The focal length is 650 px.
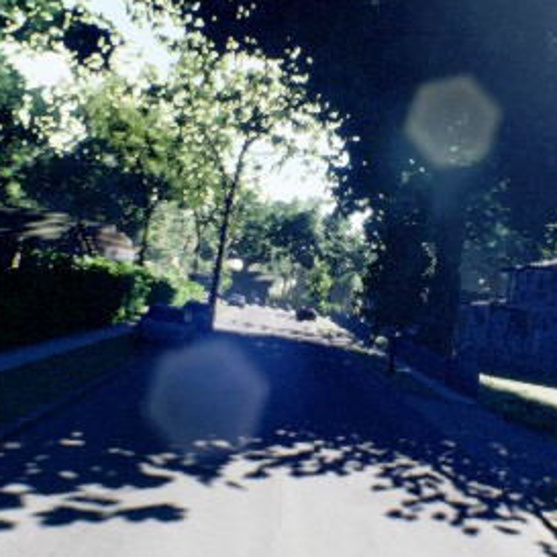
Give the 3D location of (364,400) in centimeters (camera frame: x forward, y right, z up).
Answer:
(2086, 283, -385)

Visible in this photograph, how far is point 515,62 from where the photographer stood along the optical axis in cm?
2522

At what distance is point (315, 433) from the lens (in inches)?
584

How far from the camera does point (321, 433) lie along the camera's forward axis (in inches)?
588

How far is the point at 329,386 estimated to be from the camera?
22958 mm

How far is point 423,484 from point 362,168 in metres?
33.5

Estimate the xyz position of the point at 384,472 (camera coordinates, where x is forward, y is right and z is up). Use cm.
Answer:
(1228, 205, -359)

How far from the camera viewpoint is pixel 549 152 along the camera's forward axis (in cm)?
3694

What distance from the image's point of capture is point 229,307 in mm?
78696

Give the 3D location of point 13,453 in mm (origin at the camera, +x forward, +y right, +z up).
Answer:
(10358, -3859, -2569)

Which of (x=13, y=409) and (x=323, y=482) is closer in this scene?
(x=323, y=482)

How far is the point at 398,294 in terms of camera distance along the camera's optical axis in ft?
95.2

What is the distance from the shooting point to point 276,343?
124 ft

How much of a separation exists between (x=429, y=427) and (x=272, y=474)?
314 inches

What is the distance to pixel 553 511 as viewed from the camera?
10966 mm

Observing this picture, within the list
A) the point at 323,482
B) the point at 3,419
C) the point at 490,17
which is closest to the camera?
the point at 323,482

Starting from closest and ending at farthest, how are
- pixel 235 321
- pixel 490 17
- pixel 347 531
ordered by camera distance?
pixel 347 531, pixel 490 17, pixel 235 321

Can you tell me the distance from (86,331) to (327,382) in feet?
33.7

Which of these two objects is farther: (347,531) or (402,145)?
(402,145)

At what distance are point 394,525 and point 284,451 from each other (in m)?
3.64

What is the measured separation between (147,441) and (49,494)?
3.35 m

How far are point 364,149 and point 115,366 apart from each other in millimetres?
24256
